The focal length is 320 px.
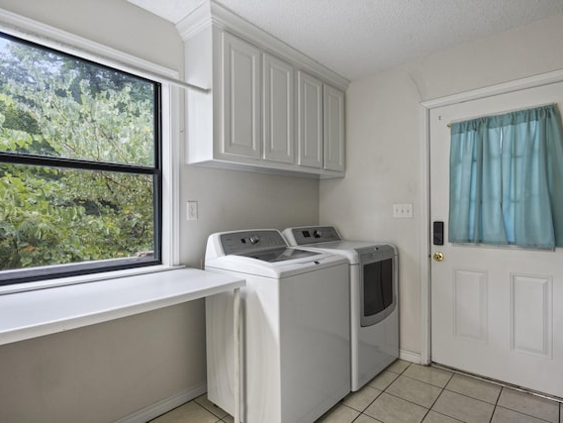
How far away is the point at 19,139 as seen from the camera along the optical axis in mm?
1563

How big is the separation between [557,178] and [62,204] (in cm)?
292

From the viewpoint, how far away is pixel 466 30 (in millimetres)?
2160

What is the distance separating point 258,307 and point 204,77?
1.41 meters

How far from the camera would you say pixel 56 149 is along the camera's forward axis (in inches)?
66.3

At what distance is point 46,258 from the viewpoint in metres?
1.66

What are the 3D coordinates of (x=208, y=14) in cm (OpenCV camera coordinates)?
(-43, -116, 188)

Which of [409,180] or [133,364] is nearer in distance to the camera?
[133,364]

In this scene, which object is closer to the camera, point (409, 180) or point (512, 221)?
point (512, 221)

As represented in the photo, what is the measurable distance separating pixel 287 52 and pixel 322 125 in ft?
2.16

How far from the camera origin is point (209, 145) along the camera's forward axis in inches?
75.9

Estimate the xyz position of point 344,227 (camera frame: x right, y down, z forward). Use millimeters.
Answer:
(600, 150, 3026)

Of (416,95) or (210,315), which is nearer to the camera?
(210,315)

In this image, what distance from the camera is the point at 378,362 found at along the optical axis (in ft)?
7.76

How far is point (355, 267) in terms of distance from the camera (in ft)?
7.01

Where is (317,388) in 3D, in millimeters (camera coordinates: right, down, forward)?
(207, 1030, 1856)

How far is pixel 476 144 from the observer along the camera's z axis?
7.51 feet

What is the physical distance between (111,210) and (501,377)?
2.83 metres

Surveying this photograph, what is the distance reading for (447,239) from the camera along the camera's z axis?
97.0 inches

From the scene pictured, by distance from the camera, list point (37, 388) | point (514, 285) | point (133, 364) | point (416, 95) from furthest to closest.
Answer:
point (416, 95)
point (514, 285)
point (133, 364)
point (37, 388)

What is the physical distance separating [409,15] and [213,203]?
176cm

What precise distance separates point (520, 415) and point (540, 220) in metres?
1.18

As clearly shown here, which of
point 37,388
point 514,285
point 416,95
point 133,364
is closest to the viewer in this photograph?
point 37,388
